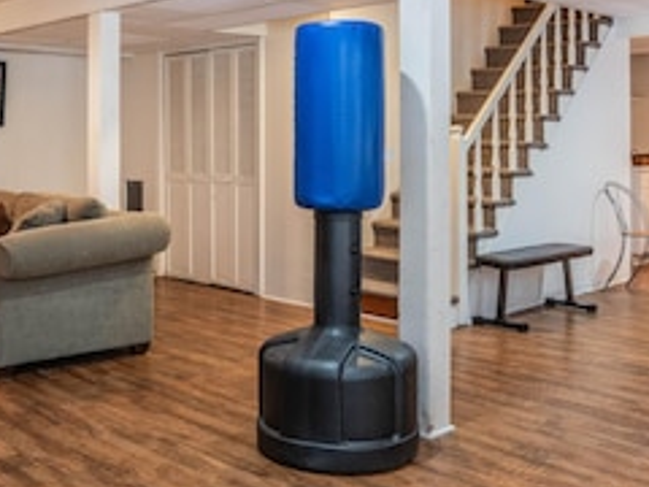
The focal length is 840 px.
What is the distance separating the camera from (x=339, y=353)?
338 cm

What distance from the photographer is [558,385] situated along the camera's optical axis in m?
4.74

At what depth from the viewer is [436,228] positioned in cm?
365

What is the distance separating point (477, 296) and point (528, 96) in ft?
5.61

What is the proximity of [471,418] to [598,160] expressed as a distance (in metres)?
4.34

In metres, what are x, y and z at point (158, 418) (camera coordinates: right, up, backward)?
(-0.79, -0.79, -3.95)

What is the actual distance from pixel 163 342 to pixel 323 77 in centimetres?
269

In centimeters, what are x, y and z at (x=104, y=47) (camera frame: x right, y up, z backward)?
(-147, 131, -534)

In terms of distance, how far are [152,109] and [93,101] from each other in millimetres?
2558

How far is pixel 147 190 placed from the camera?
8140 mm

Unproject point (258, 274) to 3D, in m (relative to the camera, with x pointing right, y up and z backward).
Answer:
(-0.59, -0.24, -7.24)

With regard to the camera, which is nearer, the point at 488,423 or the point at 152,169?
the point at 488,423

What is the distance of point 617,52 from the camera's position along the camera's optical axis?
7804 mm

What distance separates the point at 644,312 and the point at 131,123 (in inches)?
193

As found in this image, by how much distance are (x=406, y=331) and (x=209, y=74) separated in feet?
14.1

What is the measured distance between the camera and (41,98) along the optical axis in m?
7.68

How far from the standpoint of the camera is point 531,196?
6.94 m

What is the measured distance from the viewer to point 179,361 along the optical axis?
196 inches

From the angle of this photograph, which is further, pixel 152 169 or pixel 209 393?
pixel 152 169

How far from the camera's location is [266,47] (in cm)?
684
